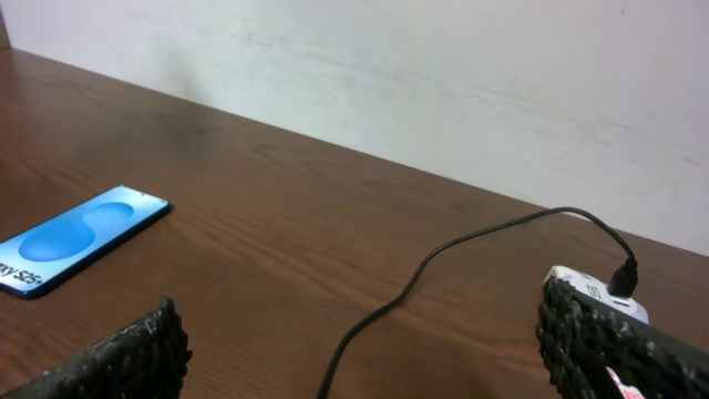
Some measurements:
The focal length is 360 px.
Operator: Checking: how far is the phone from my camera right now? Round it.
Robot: About 12 inches.
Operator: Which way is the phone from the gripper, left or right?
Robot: Left.
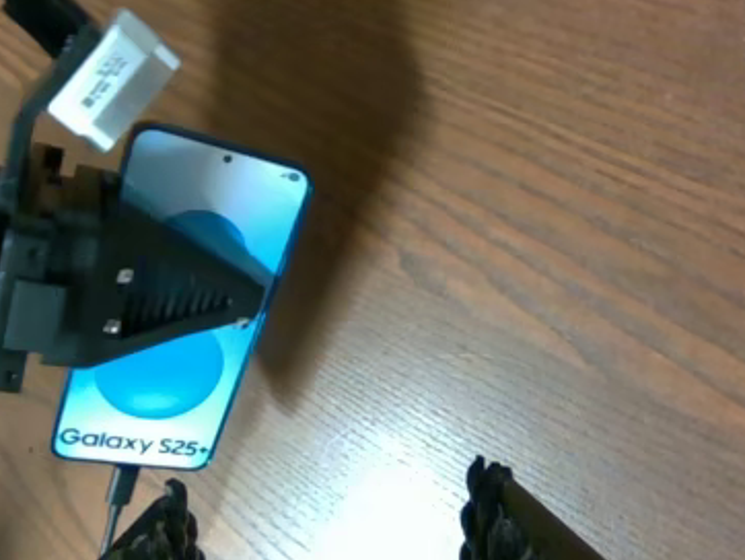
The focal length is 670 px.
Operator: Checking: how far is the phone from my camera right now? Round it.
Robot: About 12 inches.
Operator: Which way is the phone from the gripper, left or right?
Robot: Left.
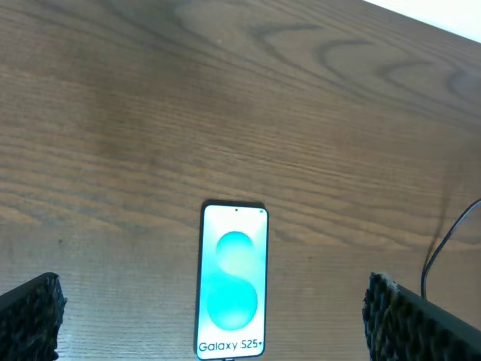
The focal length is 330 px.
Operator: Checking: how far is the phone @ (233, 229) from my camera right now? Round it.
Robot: About 14 inches.
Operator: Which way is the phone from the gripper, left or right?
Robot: Right.
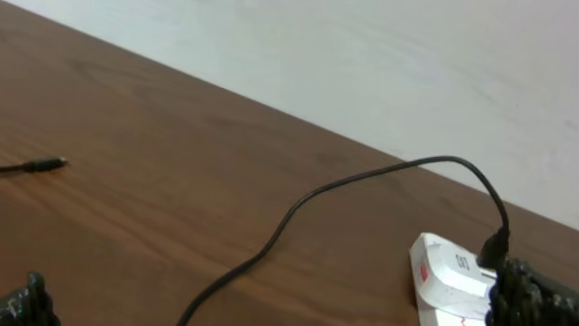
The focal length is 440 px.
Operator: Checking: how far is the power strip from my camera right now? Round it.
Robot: About 13 inches.
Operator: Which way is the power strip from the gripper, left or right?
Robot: Right.
